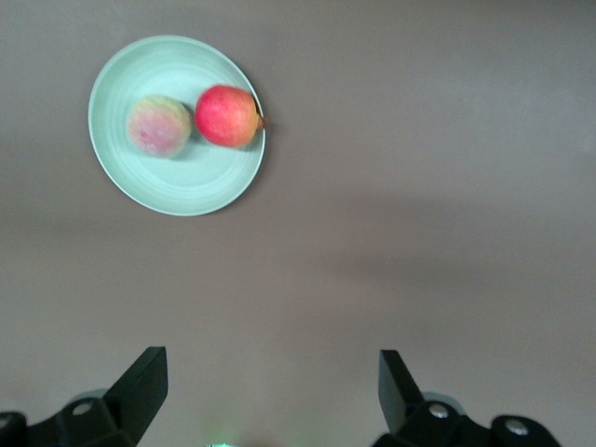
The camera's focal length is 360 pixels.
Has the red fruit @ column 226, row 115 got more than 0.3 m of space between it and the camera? yes
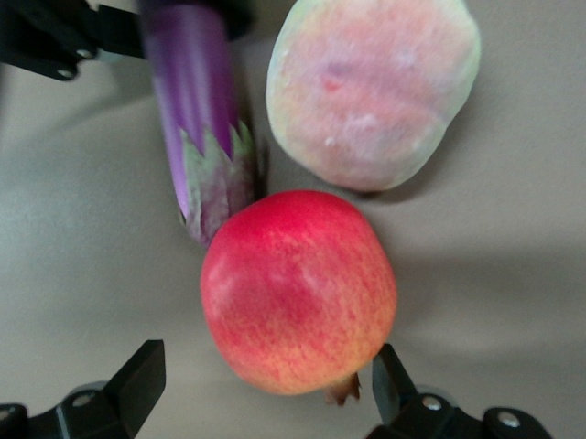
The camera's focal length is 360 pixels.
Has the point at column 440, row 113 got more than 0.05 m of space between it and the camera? yes
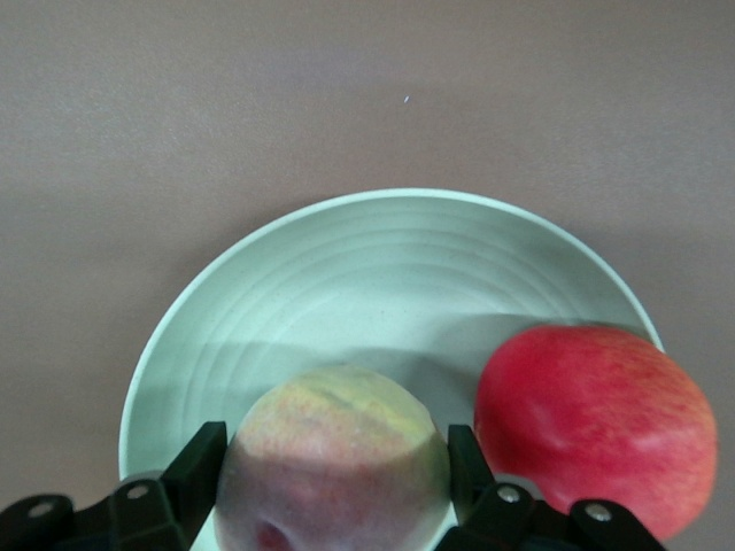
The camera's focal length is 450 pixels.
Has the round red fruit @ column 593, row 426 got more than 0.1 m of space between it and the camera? yes
